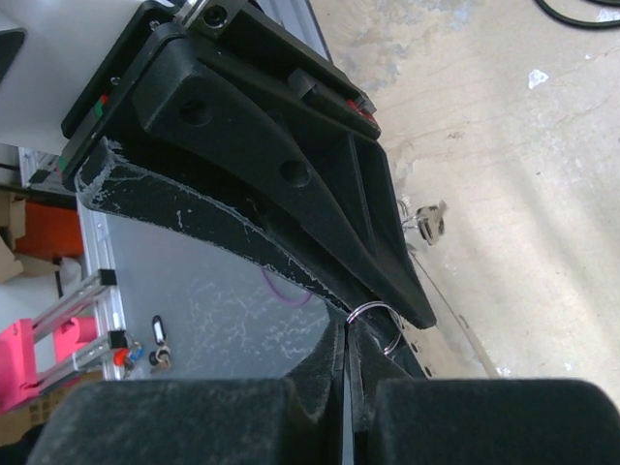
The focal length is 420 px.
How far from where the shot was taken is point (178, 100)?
0.103 m

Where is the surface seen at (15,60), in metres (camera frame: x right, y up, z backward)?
(-0.070, 0.041, -0.108)

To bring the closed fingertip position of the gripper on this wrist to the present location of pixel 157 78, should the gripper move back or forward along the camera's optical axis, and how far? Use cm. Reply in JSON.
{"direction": "back", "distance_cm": 4.3}

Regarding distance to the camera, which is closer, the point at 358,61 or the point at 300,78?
the point at 300,78

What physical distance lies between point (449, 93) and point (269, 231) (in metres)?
0.341

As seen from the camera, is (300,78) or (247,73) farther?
(300,78)

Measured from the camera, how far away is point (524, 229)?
1.167 ft

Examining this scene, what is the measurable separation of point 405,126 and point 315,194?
341mm

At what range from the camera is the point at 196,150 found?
0.380 ft

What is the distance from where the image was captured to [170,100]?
102 millimetres

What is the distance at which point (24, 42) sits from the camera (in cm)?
10.5

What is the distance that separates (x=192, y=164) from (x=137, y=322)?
63.9cm

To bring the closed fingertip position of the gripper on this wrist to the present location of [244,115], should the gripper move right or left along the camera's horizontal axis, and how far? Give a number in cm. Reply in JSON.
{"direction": "left", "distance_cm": 3.0}

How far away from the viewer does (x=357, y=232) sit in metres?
0.150

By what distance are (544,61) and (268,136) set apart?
351mm

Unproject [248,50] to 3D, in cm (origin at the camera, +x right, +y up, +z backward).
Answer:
(-1.8, 5.4, -12.8)

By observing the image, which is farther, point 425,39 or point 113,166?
point 425,39

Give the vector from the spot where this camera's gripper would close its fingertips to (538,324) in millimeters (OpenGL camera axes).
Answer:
(183, -51, -195)

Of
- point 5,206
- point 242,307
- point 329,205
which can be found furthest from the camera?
point 5,206

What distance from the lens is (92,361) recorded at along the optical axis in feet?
2.413

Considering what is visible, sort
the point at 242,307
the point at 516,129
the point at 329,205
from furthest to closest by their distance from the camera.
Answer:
the point at 242,307 → the point at 516,129 → the point at 329,205

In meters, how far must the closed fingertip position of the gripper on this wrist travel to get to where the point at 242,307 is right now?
0.425

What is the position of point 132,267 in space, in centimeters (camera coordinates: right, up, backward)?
(-28.9, -5.8, -72.1)

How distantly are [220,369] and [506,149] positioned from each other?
0.442 metres

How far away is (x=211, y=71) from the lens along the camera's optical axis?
10.3cm

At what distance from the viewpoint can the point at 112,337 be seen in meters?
0.700

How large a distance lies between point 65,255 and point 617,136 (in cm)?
251.2
